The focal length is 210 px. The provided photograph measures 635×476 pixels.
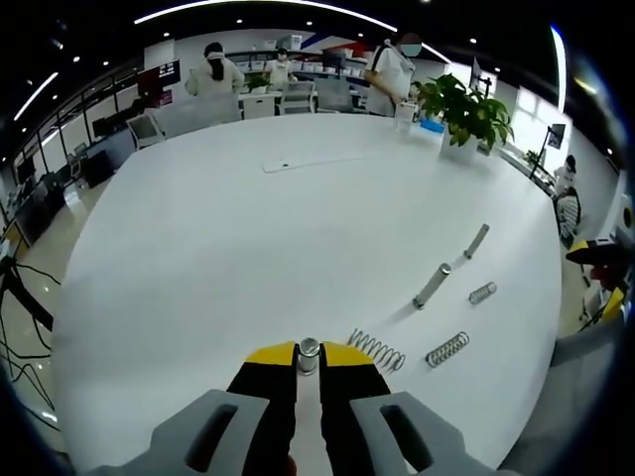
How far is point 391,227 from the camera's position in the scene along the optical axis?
0.916ft

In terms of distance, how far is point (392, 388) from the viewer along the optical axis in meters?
0.135

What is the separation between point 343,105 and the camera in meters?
1.847

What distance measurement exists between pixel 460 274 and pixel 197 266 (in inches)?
12.78

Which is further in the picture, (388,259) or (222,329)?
(388,259)

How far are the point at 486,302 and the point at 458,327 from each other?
0.228ft

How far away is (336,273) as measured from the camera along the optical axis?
219mm

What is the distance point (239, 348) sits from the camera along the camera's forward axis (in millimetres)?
156

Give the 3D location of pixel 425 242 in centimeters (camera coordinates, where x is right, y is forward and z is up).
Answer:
(15.7, 26.2, 0.7)

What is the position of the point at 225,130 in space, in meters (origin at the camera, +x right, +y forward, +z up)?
(-0.329, 0.660, 0.444)

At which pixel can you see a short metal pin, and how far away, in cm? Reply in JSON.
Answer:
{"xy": [309, 347], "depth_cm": 10.5}

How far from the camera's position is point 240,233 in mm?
256

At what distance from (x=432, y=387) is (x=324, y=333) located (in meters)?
0.113

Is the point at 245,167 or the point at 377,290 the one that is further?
the point at 245,167

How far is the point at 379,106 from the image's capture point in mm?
1241

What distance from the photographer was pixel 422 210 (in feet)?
1.041

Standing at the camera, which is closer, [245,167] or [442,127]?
[245,167]

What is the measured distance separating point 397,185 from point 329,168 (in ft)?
0.460
